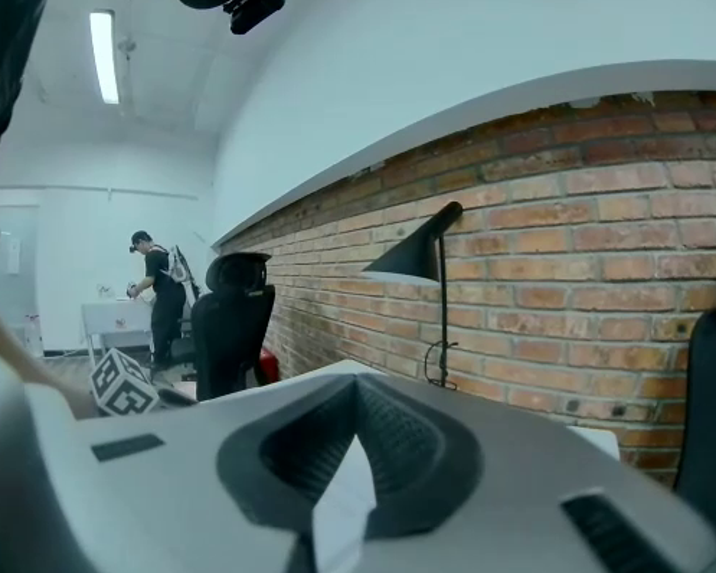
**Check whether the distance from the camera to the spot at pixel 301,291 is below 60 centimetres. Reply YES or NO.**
NO

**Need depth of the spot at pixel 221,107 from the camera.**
approx. 193.5 centimetres

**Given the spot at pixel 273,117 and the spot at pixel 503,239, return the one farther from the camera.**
the spot at pixel 273,117

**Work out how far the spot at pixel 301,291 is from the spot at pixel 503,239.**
approx. 90.6 centimetres

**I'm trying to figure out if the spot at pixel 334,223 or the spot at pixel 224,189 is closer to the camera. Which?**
the spot at pixel 334,223

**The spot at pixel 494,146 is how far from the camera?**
approx. 42.0 centimetres

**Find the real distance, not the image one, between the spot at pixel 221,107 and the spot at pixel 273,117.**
approx. 197.6 centimetres

